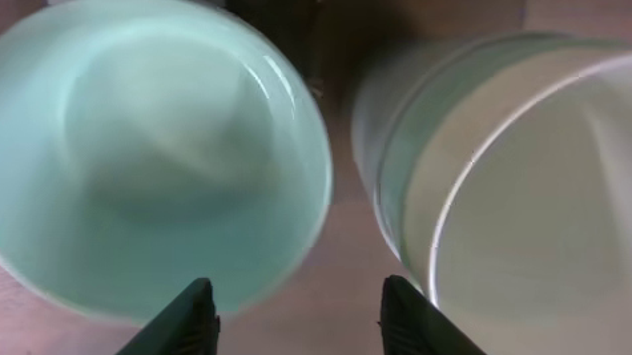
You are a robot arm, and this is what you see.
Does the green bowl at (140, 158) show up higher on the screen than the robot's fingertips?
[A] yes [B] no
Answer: [A]
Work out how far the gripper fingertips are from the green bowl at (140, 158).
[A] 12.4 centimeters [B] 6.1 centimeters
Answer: [A]
